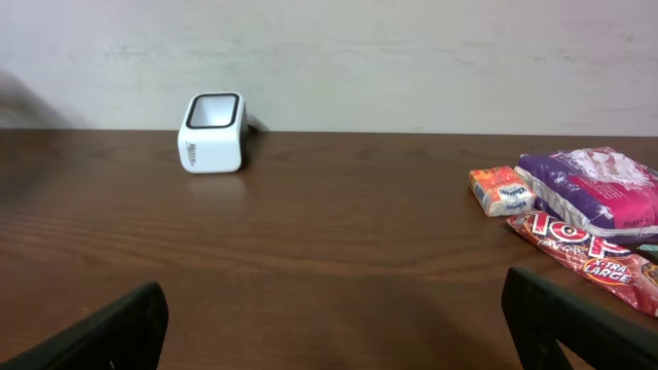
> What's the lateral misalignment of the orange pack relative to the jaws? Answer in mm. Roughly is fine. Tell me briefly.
For the orange pack: 202mm to the right.
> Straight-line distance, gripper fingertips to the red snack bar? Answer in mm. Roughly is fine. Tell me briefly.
Roughly 331mm.
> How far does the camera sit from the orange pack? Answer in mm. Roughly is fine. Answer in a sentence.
It's 387mm away.
